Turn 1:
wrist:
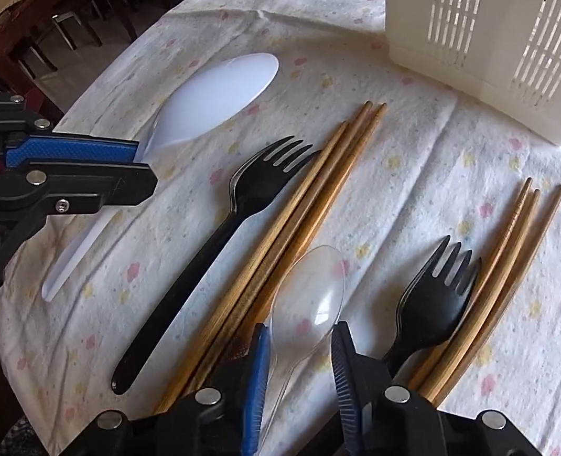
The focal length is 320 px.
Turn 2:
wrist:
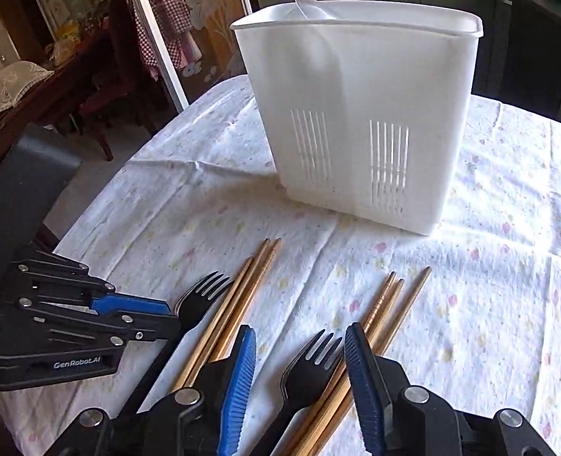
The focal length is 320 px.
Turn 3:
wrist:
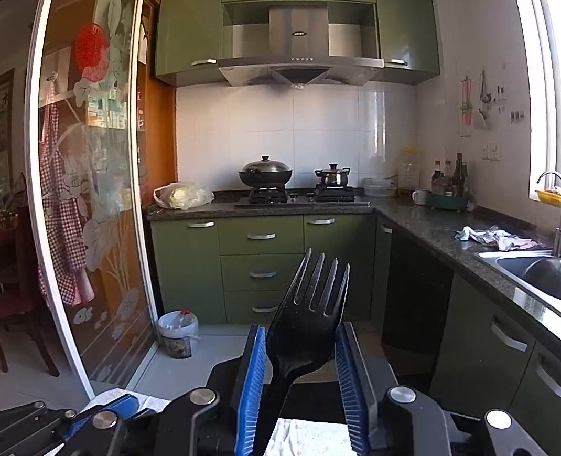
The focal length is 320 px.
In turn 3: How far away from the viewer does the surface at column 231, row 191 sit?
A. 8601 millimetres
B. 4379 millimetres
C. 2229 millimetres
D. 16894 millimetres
C
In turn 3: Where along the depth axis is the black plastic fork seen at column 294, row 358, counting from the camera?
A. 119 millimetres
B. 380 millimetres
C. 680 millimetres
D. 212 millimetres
A
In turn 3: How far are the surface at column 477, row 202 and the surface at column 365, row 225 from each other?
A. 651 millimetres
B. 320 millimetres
A
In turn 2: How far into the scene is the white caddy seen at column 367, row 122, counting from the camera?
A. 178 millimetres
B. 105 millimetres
A
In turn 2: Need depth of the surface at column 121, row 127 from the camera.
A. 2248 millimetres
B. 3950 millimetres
A
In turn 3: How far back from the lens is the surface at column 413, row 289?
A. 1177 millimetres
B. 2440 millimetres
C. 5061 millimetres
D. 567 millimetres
A
